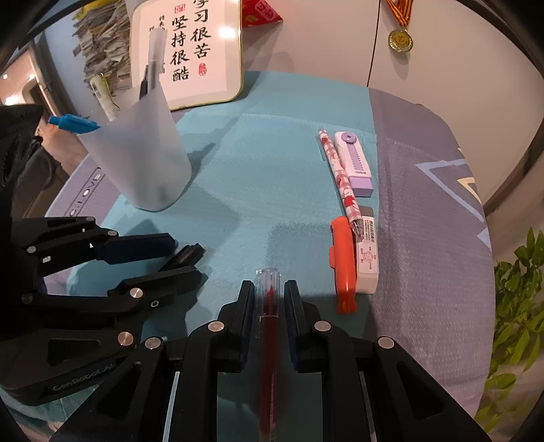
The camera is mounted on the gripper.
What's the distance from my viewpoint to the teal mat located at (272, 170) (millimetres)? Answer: About 180mm.
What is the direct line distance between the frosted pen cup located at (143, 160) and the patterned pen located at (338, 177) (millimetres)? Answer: About 147mm.
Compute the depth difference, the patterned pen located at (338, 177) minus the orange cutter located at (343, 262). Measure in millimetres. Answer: About 29mm.
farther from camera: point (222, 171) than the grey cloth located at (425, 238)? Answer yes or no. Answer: Yes.
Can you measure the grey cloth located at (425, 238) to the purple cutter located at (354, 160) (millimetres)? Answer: About 91mm.
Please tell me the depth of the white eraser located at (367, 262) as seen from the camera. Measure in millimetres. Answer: About 124mm.
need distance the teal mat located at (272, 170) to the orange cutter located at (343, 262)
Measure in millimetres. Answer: About 102mm.
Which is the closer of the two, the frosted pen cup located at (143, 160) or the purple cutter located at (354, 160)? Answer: The frosted pen cup.
